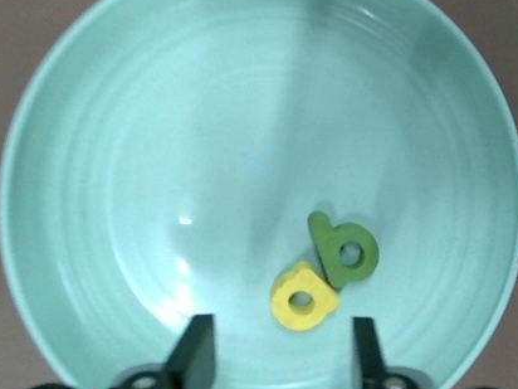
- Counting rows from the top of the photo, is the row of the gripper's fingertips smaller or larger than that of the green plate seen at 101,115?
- larger
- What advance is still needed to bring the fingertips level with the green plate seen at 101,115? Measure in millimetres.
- 35 millimetres
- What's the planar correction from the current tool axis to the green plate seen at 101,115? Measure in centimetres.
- left by 7.3 centimetres, up by 7.6 centimetres
